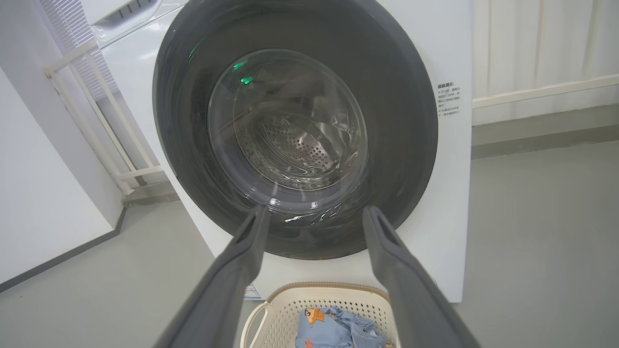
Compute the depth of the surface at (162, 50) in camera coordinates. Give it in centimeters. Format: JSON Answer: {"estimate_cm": 35.1}
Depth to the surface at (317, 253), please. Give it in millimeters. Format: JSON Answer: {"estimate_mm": 463}
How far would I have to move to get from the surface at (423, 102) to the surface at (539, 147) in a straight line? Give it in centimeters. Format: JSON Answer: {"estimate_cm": 114.0}
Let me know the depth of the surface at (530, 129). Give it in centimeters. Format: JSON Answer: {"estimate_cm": 103.0}
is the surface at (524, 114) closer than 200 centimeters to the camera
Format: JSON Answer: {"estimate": true}
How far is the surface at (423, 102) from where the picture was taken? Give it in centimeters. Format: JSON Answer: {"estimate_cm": 28.5}
